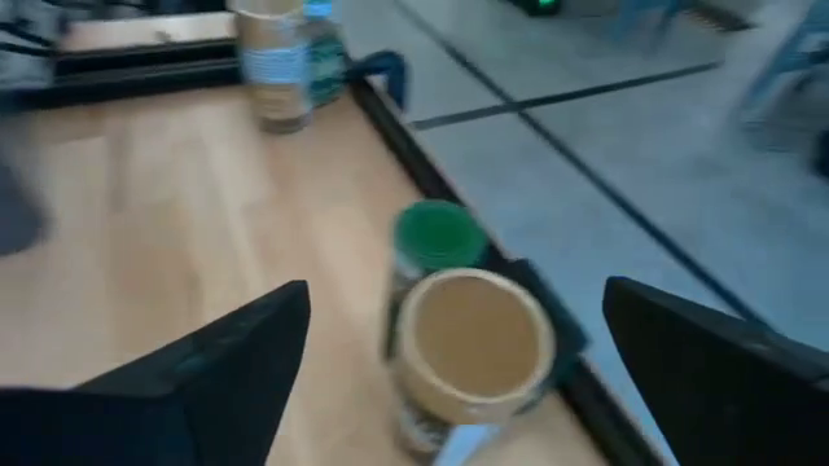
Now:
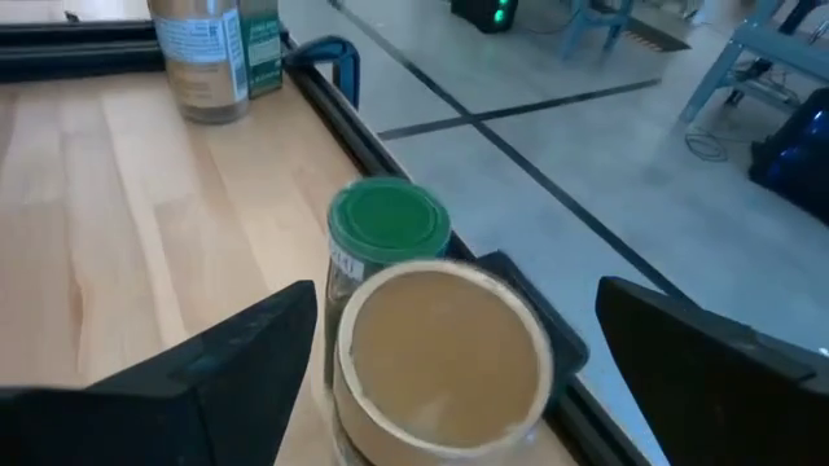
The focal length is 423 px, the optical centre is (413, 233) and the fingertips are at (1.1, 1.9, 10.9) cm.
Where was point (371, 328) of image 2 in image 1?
[424, 318]
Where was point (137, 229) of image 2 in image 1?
[230, 226]
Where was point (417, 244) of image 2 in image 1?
[457, 255]
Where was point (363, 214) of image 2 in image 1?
[419, 230]
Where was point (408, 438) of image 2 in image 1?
[446, 386]
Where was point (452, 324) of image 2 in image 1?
[481, 315]
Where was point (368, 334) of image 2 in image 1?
[423, 322]
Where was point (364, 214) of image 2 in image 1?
[420, 230]
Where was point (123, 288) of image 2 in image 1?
[224, 274]
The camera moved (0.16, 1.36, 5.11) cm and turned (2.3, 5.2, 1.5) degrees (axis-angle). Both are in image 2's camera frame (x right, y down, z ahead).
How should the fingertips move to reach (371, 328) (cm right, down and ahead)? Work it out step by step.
In image 1: (424, 318)
Lens distortion: small
With the camera's turn undone = (424, 318) rotated by (-2.3, -5.2, -1.5) degrees = (388, 336)
Shift in x = 388 - 371 = 17 px
Pixels from centre = 388 - 413 = -25 px
Depth = (focal length * move right - pixels from centre * move ahead) / shift = (423 * 0.16 - (-25) * 5.11) / 17 = (67.68 - (-127.75)) / 17 = 195.43 / 17 = 11.5 cm
Right of the camera = (x - centre x) * depth / focal length = (371 - 413) * 11.5 / 423 = -1.1 cm
Down from the camera = (y - centre y) * depth / focal length = (328 - 233) * 11.5 / 423 = 2.6 cm
From the fingertips = (right, down, depth) - fingertips = (-1.1, 2.6, 11.5) - (1.1, 1.9, 10.9) = (-2.2, 0.7, 0.6) cm
Between the fingers? maybe
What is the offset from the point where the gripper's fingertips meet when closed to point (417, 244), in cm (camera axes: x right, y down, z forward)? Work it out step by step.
In image 1: (457, 255)
Lens distortion: small
With the camera's turn undone = (457, 255) rotated by (-2.3, -5.2, -1.5) degrees = (419, 271)
Shift in y = 271 - 244 = 27 px
Pixels from centre = 271 - 233 = 38 px
Depth = (focal length * move down - pixels from centre * move ahead) / shift = (423 * 1.36 - 38 * 5.11) / 27 = (575.28 - 194.18) / 27 = 381.1 / 27 = 14.1 cm
Right of the camera = (x - centre x) * depth / focal length = (417 - 413) * 14.1 / 423 = 0.1 cm
Down from the camera = (y - centre y) * depth / focal length = (244 - 233) * 14.1 / 423 = 0.4 cm
From the fingertips = (right, down, depth) - fingertips = (0.1, 0.4, 14.1) - (1.1, 1.9, 10.9) = (-1.0, -1.5, 3.2) cm
Between the fingers? no
